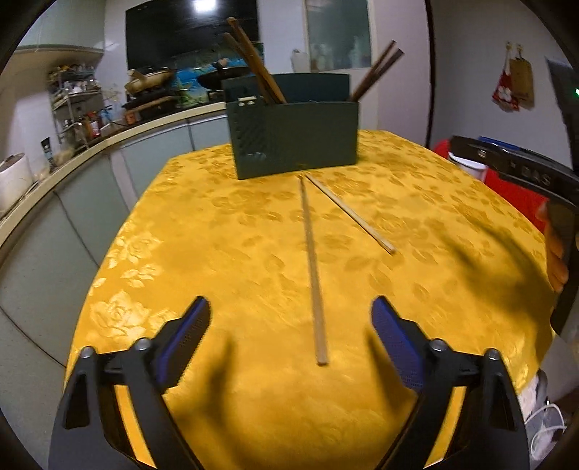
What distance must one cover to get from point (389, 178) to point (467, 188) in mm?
159

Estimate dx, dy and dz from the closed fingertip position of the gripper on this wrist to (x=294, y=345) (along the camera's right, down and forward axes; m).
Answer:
(0.004, 0.034, 0.003)

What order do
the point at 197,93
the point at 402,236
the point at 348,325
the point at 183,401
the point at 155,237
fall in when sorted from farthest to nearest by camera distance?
1. the point at 197,93
2. the point at 155,237
3. the point at 402,236
4. the point at 348,325
5. the point at 183,401

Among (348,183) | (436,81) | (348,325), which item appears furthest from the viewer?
(436,81)

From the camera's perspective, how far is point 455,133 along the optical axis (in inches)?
58.62

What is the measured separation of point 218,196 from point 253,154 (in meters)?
0.083

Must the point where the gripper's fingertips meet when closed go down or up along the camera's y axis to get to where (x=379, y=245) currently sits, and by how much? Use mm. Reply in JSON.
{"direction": "up", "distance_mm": 29}

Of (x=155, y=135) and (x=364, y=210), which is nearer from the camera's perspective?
(x=364, y=210)

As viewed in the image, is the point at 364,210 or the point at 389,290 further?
the point at 364,210

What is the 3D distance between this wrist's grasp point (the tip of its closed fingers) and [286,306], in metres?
0.032

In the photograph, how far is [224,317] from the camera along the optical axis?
6.06 inches

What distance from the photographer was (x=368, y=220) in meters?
0.235

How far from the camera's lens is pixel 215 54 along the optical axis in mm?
1010

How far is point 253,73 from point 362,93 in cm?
17.0

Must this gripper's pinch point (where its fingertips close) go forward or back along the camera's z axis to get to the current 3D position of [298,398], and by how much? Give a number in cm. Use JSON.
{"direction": "back", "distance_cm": 2.5}

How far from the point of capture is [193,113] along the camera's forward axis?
798mm

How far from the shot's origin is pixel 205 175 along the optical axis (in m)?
0.379

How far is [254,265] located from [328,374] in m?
0.112

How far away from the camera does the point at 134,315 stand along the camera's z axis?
152 millimetres

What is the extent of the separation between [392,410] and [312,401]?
49 millimetres

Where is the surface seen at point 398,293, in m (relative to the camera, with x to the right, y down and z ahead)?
(0.087, 0.043, 0.157)

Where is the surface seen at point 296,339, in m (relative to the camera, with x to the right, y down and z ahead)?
(0.005, 0.066, 0.137)

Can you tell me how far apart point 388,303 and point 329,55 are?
1.351 m

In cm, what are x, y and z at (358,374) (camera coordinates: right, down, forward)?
(4.3, 8.2, 11.3)

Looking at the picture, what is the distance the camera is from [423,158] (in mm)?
399

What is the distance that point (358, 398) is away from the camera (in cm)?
10.1

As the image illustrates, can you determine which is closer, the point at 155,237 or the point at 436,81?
the point at 155,237
